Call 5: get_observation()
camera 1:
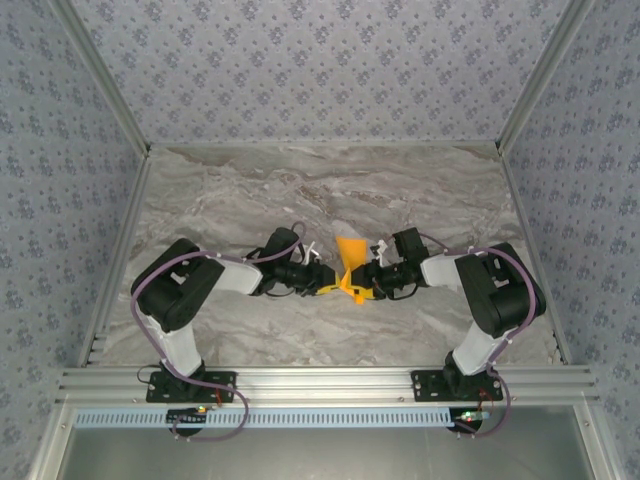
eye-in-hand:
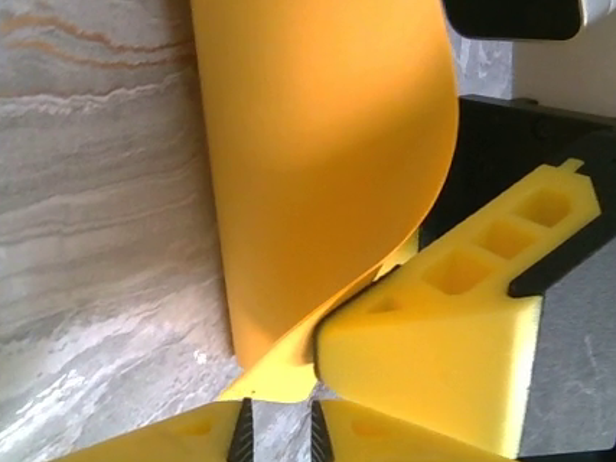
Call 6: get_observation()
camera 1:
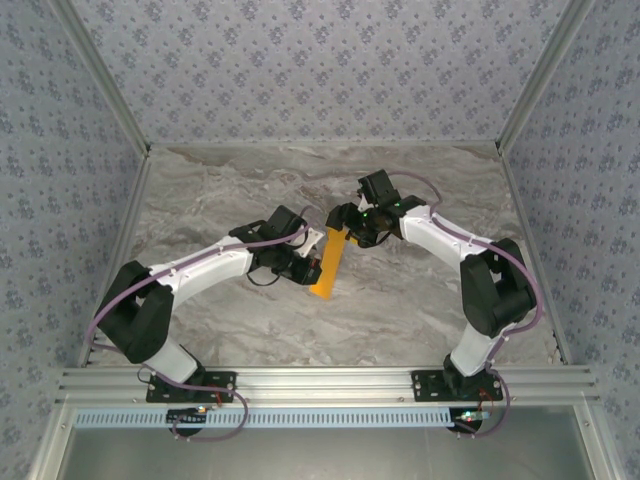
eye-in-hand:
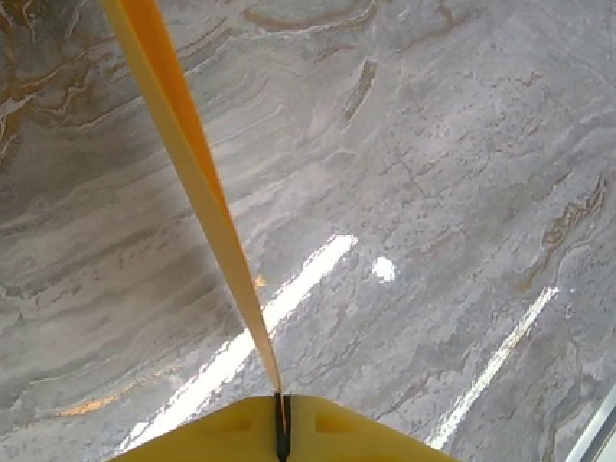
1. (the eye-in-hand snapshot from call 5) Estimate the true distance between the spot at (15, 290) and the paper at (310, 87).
2.2 inches
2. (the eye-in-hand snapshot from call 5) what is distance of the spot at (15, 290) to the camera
3.3 inches
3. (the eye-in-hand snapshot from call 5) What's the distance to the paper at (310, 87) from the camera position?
3.6 inches
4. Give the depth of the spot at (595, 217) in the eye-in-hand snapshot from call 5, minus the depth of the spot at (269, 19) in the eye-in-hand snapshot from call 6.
-3.0 inches
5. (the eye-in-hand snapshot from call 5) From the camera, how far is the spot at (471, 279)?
4.3 inches
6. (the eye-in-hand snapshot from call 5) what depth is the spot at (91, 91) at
3.5 inches
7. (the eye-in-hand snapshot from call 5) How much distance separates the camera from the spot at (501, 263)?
4.2 inches
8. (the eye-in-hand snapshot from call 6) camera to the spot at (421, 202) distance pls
8.7 inches
